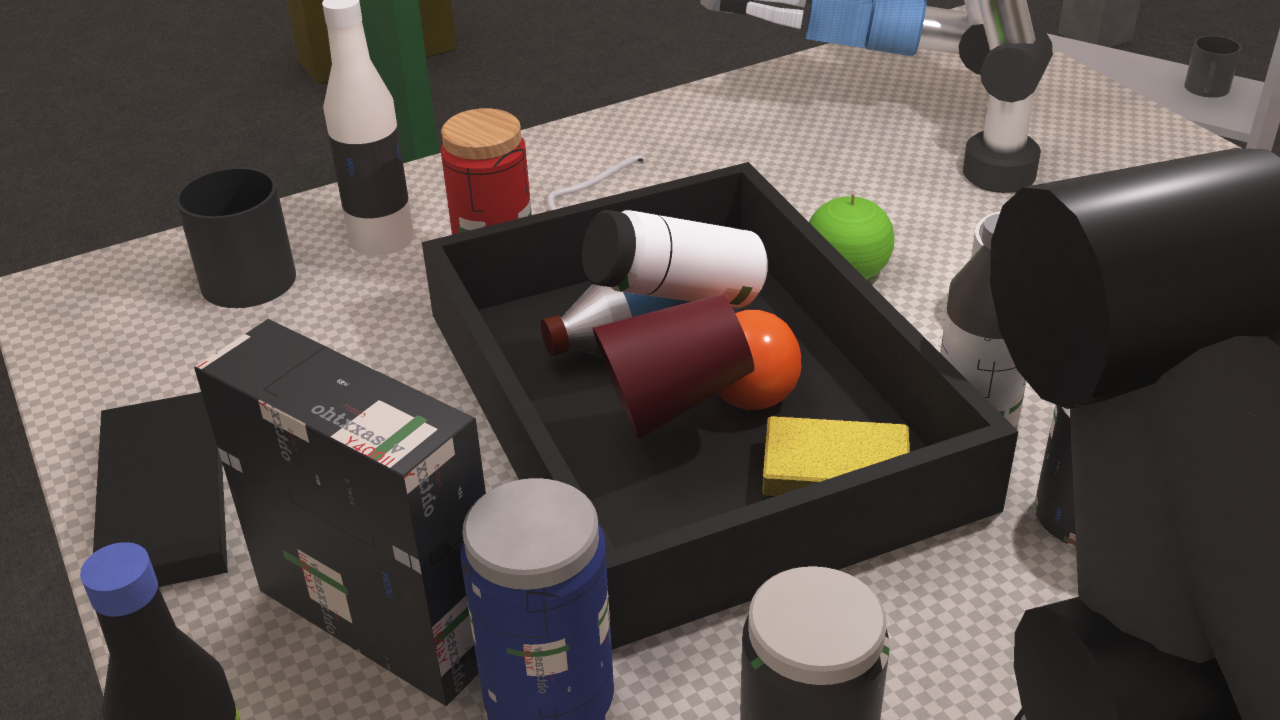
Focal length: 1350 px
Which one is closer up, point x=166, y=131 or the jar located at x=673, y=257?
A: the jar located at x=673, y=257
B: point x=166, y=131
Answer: A
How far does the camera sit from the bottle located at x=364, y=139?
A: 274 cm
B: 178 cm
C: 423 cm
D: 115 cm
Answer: D
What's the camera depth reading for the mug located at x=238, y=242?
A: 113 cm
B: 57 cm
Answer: A
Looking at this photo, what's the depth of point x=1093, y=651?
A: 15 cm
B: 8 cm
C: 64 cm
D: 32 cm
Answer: C
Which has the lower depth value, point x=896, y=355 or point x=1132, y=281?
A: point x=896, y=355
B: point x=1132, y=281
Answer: B
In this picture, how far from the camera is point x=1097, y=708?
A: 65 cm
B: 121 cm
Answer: A
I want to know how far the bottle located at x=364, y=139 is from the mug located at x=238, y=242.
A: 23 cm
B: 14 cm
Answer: B
